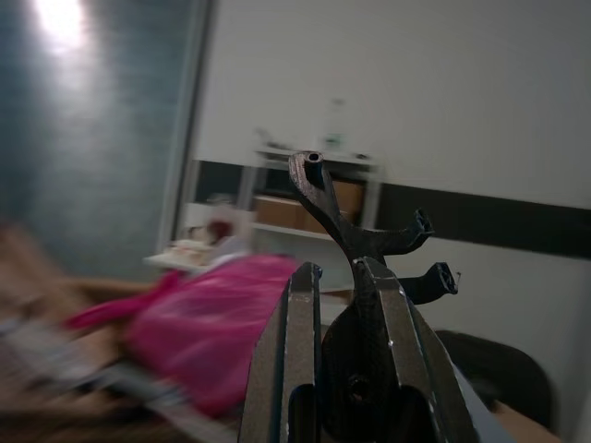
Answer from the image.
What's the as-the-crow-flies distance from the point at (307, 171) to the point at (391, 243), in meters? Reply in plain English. From the point at (307, 171) to the point at (391, 243) it is 0.04 meters.
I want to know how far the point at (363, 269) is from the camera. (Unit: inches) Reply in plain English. The estimated depth of the point at (363, 269) from the camera is 4 inches.
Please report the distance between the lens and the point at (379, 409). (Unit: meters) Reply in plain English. The estimated depth of the point at (379, 409) from the camera is 0.07 meters.
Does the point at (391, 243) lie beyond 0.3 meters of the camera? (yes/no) No.
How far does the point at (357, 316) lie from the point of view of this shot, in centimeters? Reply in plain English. Looking through the camera, the point at (357, 316) is about 9 centimeters away.
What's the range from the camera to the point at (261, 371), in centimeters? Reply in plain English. The point at (261, 371) sits 7 centimeters from the camera.
